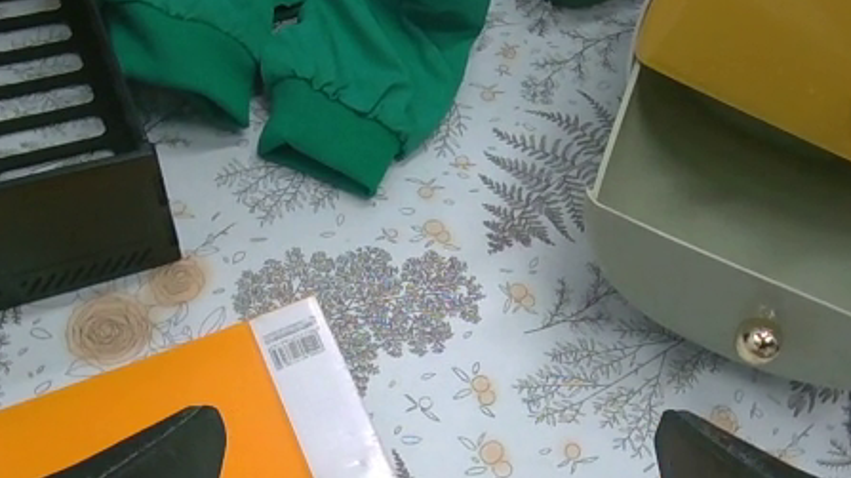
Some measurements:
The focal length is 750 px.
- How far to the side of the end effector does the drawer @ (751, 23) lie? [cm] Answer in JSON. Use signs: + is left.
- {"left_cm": -13.8}
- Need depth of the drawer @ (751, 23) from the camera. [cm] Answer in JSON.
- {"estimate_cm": 33.6}
